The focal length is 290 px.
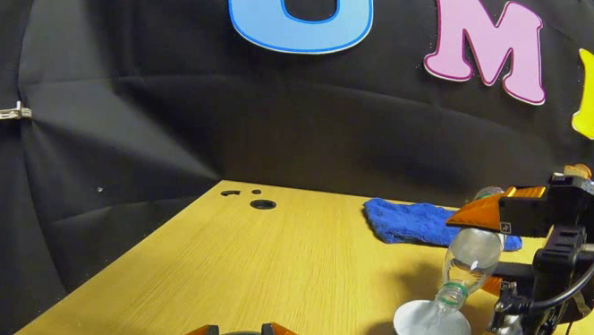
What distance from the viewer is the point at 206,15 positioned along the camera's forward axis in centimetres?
53.6

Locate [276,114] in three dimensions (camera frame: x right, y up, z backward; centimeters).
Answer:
(-4.1, 13.2, -61.7)

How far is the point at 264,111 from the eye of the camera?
61.7 cm

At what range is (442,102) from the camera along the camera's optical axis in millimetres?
569

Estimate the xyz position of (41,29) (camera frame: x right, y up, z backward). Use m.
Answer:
(-0.560, 0.412, -0.398)

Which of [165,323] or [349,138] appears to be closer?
[165,323]

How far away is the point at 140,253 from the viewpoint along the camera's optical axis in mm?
347

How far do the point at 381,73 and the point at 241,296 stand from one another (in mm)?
537

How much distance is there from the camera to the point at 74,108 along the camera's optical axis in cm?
51.3

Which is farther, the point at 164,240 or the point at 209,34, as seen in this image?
the point at 209,34

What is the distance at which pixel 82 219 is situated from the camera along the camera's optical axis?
21.33 inches

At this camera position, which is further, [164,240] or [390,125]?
[390,125]

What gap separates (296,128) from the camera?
24.67 inches

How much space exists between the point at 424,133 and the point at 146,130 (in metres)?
0.653

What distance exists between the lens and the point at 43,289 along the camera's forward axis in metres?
0.424

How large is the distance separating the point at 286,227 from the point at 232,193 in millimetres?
200

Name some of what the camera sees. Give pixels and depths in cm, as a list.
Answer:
- bench [288, 263]: 38.2 cm

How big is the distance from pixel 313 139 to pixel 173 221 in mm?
353
